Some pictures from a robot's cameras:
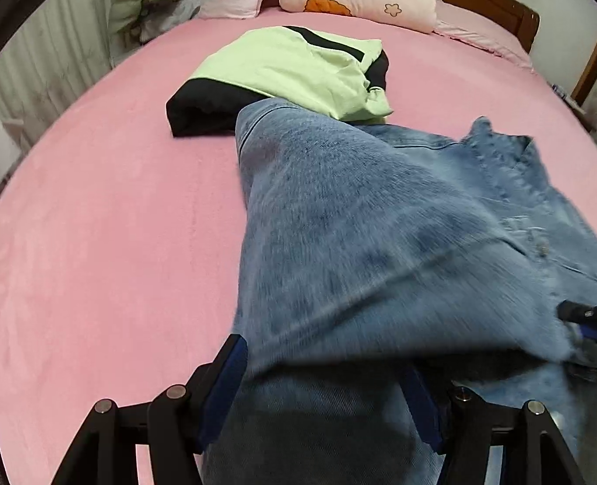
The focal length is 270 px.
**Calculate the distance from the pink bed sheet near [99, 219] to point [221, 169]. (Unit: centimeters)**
14.5

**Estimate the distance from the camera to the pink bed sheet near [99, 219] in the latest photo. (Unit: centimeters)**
23.0

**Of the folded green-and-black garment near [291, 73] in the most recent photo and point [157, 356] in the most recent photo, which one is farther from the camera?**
folded green-and-black garment near [291, 73] in the most recent photo

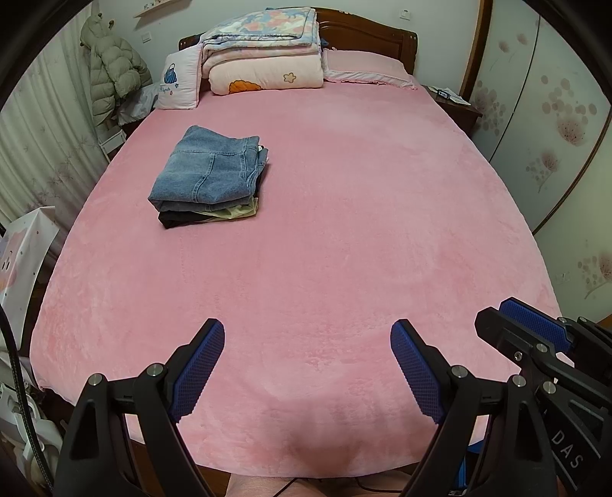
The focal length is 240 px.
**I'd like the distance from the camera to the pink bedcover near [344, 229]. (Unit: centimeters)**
54.8

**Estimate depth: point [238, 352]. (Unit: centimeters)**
38.9

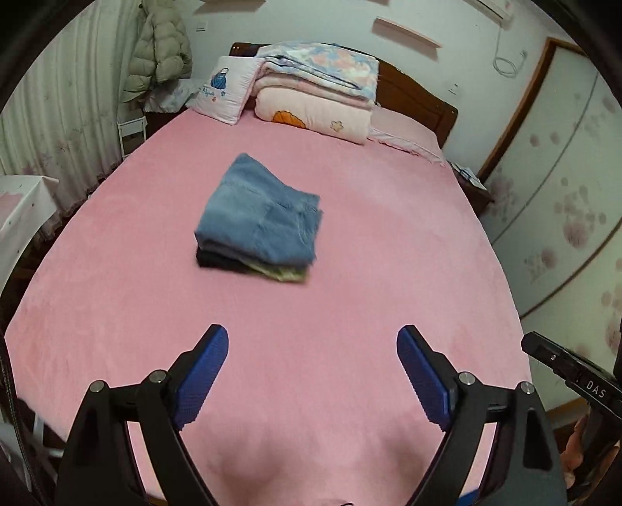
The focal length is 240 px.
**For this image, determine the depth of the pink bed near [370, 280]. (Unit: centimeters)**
64.4

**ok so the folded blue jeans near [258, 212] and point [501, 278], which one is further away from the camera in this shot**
point [501, 278]

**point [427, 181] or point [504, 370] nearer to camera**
point [504, 370]

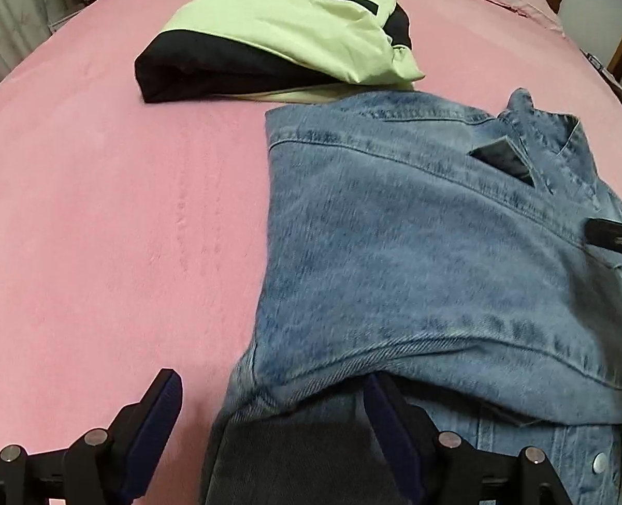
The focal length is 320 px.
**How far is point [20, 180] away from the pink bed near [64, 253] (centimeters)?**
13.6

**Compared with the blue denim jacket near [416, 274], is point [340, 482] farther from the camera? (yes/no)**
No.

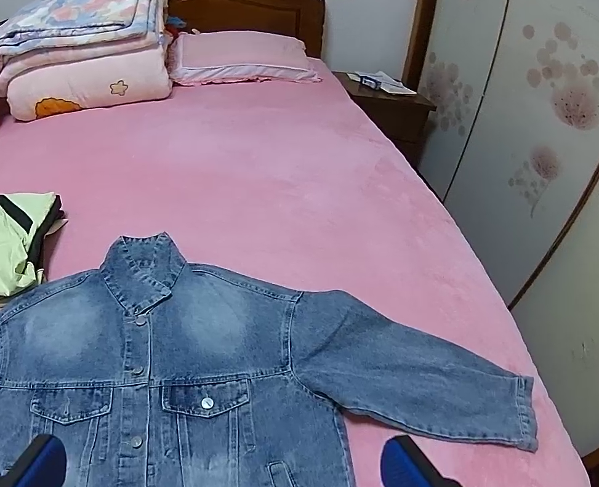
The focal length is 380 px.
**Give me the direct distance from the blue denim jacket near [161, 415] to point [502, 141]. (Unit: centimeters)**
173.4

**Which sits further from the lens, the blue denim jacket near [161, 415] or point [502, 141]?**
point [502, 141]

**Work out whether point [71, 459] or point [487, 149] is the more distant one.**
point [487, 149]

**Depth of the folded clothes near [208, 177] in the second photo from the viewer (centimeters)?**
54.6

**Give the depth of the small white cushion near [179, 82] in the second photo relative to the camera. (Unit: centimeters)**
89.6

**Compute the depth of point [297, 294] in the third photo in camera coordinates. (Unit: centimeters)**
56.4

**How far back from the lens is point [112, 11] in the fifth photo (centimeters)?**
108.0

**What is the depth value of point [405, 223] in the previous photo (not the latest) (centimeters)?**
18.9

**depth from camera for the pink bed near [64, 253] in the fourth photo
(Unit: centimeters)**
17.6

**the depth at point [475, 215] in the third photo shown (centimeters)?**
115.2

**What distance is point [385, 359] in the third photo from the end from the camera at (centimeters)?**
51.0

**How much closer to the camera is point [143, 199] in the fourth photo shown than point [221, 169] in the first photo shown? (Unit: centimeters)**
5.6

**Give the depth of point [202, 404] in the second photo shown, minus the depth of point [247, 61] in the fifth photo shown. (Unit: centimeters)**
-119.1

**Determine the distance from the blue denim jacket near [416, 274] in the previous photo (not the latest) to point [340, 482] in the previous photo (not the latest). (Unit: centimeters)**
11.5

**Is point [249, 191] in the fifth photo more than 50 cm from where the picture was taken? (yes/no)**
Yes.

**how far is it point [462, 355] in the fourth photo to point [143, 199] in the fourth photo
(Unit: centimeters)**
22.1

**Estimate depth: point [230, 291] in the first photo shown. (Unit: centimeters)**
18.9

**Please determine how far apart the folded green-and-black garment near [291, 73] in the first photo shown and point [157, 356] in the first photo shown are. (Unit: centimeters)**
31.6

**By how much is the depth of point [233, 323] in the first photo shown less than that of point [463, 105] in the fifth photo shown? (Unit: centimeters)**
161.6

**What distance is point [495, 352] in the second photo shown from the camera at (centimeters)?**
36.5

